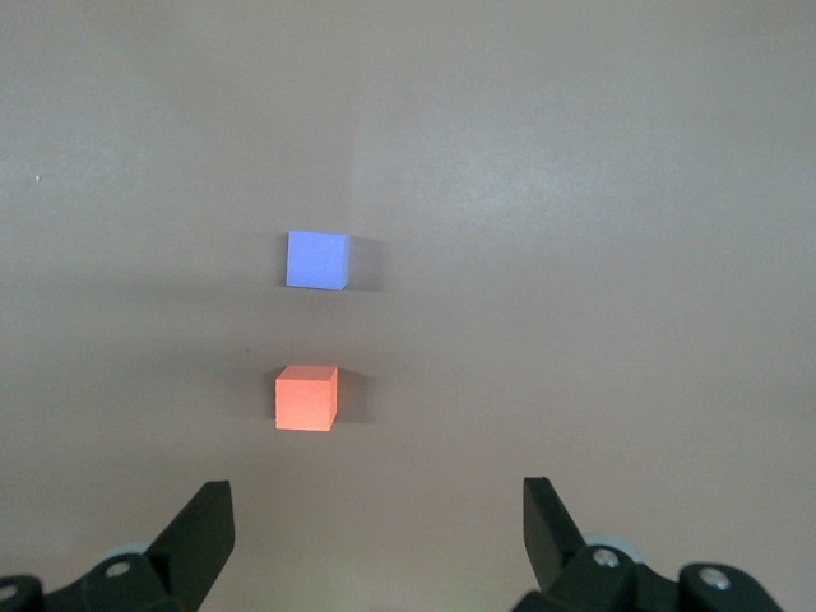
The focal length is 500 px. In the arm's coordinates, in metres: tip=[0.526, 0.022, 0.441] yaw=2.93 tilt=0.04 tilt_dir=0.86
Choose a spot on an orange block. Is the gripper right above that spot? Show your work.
Orange block: pixel (304, 388)
Spot straight below the gripper: (405, 303)
Gap right in the image ≈ -0.114 m
Gap up in the image ≈ -0.088 m
Image right, in the arm's axes = (cos(yaw), sin(yaw)) = (cos(2.93), sin(2.93)) = (-0.978, 0.210)
Image up, in the arm's axes = (-sin(yaw), cos(yaw)) = (-0.210, -0.978)
Move = gap right · image right + gap up · image up = -0.114 · (-0.978, 0.210) + (-0.088) · (-0.210, -0.978) = (0.130, 0.062) m
Goal = tip + move = (0.526, 0.022) + (0.130, 0.062) = (0.656, 0.084) m
Length of the move = √(0.130² + 0.062²) = 0.144 m
Lined up (within 0.02 m)? 0.144 ≥ 0.02, so no
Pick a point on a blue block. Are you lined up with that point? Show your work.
Blue block: pixel (319, 255)
Spot straight below the gripper: (405, 303)
Gap right in the image ≈ -0.090 m
Gap up in the image ≈ 0.061 m
Image right, in the arm's axes = (cos(yaw), sin(yaw)) = (cos(2.93), sin(2.93)) = (-0.978, 0.210)
Image up, in the arm's axes = (-sin(yaw), cos(yaw)) = (-0.210, -0.978)
Move = gap right · image right + gap up · image up = -0.090 · (-0.978, 0.210) + 0.061 · (-0.210, -0.978) = (0.075, -0.079) m
Goal = tip + move = (0.526, 0.022) + (0.075, -0.079) = (0.601, -0.057) m
Length of the move = √(0.075² + (-0.079)²) = 0.109 m
Lined up (within 0.02 m)? 0.109 ≥ 0.02, so no
